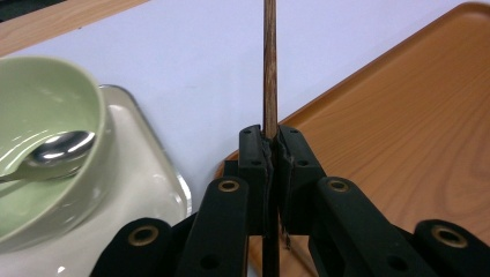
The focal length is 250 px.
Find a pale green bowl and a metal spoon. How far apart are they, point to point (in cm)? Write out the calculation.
Pale green bowl: at (51, 98), depth ≈ 17.6 cm
Metal spoon: at (53, 162), depth ≈ 17.3 cm
Difference in the image plane ≈ 4.5 cm
Depth difference = 17.6 − 17.3 = 0.3 cm
Distance = √(difference in the image plane² + depth difference²) = √(4.5² + 0.3²) = 4.5 cm
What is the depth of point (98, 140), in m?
0.127
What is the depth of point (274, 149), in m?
0.098
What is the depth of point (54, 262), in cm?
15.9
